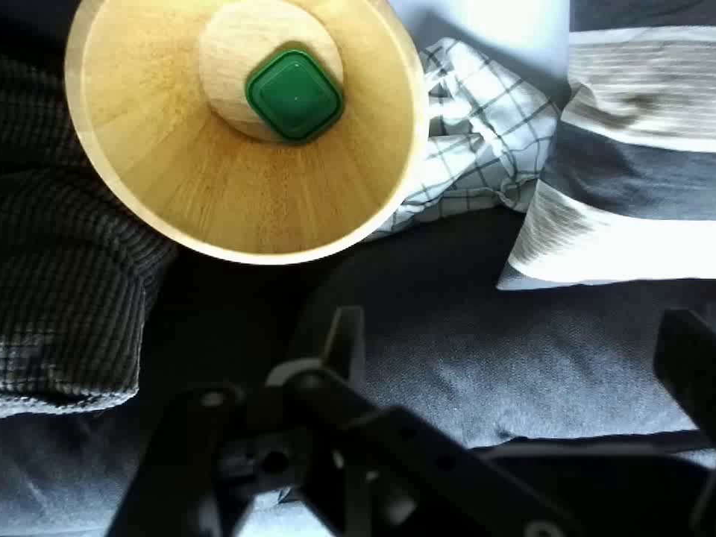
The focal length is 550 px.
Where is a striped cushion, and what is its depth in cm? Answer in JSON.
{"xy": [715, 246], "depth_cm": 52.3}
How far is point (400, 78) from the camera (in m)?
0.496
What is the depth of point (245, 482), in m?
0.114
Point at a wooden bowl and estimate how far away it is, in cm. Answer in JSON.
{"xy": [274, 194], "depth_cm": 61.6}
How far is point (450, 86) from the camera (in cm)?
61.2
